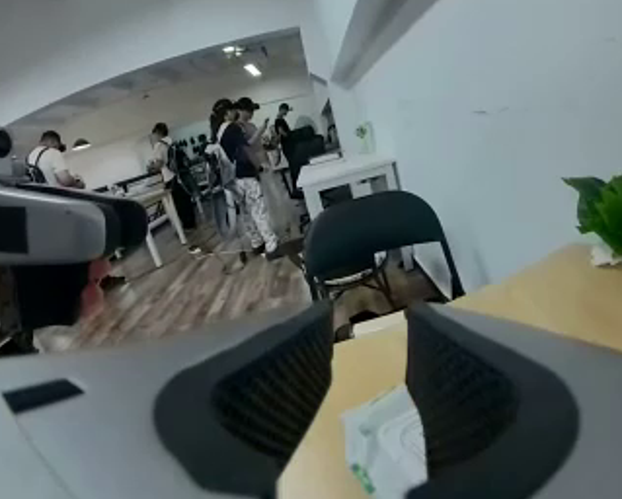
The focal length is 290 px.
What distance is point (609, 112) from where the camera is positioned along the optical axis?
268 millimetres

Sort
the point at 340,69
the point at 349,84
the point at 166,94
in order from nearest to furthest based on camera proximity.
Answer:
the point at 340,69 → the point at 349,84 → the point at 166,94

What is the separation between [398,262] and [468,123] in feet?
4.87

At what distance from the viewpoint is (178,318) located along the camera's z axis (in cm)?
225.4

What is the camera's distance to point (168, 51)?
2669mm

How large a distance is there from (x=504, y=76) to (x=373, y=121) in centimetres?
160.2

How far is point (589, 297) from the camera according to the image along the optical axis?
321mm

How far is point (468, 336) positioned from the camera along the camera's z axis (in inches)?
3.28

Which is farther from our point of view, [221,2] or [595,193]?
[221,2]

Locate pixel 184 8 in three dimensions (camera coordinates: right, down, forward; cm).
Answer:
(-155.1, -250.6, 248.0)

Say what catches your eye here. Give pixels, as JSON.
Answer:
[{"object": "pack", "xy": [390, 441]}]

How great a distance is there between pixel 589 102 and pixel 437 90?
611 millimetres

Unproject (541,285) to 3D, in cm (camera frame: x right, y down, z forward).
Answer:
(35.6, 7.9, 39.4)

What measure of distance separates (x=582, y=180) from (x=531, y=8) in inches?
13.08

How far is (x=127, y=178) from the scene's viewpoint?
4.99m

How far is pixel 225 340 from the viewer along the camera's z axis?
8.0cm

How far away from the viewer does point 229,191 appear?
9.212 ft

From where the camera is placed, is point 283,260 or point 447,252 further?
point 283,260
